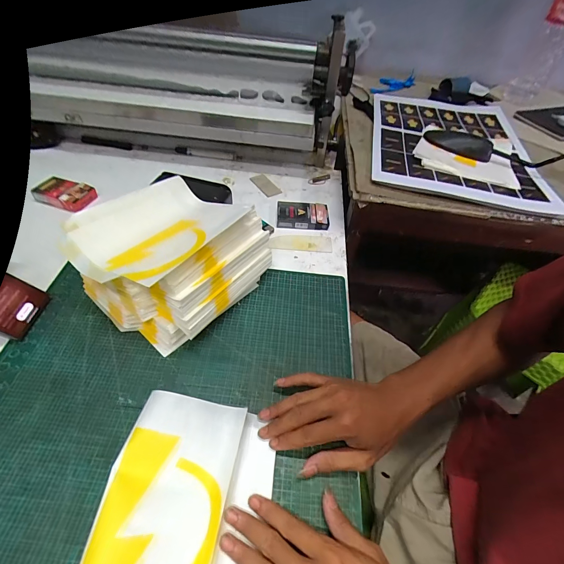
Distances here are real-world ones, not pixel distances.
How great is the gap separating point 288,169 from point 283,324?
463mm

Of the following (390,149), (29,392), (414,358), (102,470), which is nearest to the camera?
(102,470)

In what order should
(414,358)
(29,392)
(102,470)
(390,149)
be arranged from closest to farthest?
1. (102,470)
2. (29,392)
3. (414,358)
4. (390,149)

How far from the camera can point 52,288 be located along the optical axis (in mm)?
471

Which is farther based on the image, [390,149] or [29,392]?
[390,149]

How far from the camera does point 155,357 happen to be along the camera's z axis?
407 millimetres

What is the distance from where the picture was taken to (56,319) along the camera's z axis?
0.435 meters

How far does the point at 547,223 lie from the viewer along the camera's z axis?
54.0cm

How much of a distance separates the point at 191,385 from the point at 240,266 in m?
0.169

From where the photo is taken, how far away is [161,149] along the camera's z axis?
0.777 m

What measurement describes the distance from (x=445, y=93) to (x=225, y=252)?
87.1 cm

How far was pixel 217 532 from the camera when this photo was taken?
0.942 feet

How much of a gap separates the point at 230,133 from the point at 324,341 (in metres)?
0.497

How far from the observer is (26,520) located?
29.3cm

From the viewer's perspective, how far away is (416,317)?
4.627 ft

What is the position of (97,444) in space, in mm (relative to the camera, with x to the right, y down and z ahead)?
(-198, 174, 337)

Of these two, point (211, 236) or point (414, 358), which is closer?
point (211, 236)

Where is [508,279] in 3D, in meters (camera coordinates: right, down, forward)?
(0.615, -0.007, 0.855)

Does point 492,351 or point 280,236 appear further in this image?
point 280,236

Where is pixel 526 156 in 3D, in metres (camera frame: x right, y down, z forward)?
(0.583, -0.300, 0.750)

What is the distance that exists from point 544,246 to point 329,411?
0.555m

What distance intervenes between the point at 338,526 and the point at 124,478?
0.201 metres

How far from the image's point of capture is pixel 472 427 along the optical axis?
44.2 centimetres
